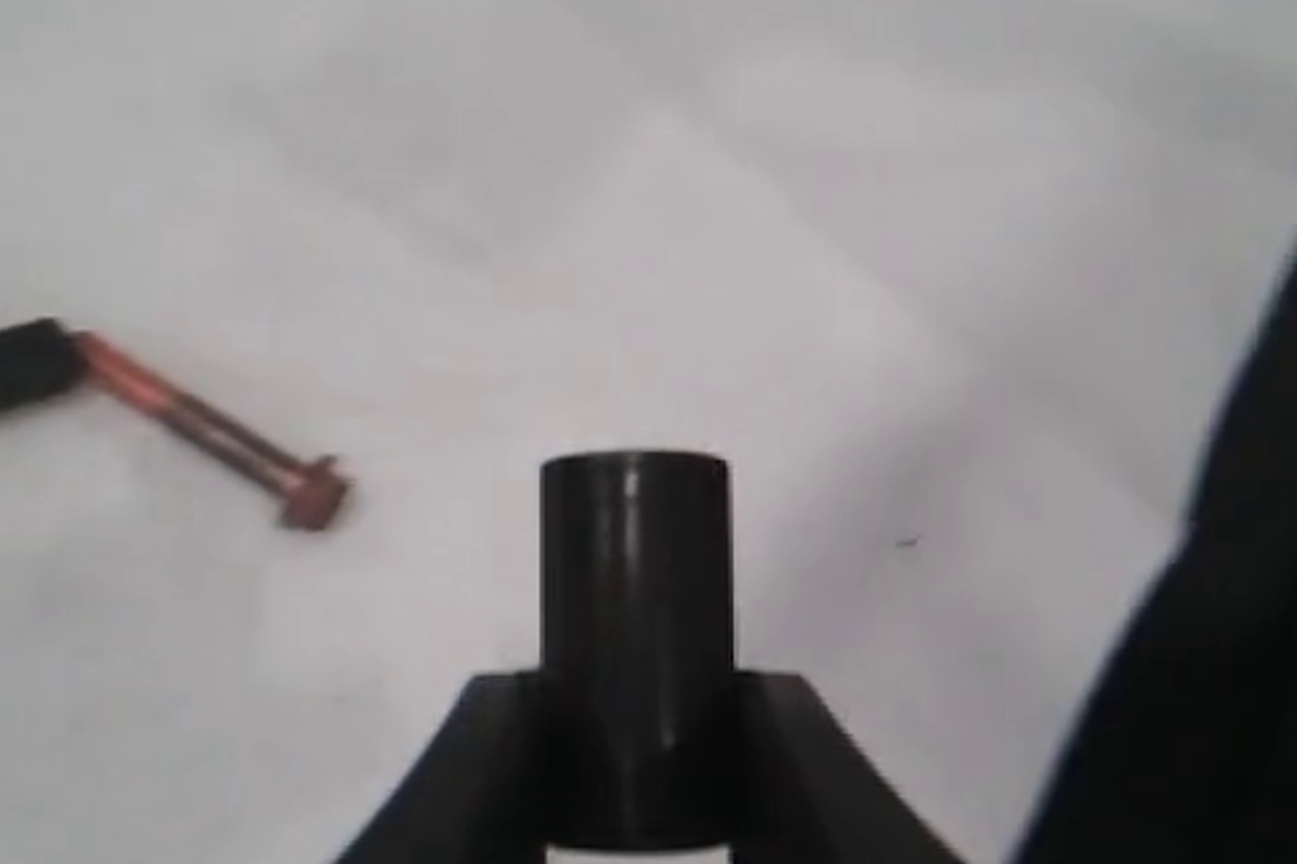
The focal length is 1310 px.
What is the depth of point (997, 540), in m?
0.35
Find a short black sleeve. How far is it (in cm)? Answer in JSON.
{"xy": [639, 554], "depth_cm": 11.2}
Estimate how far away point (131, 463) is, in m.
0.29
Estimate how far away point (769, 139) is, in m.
0.38
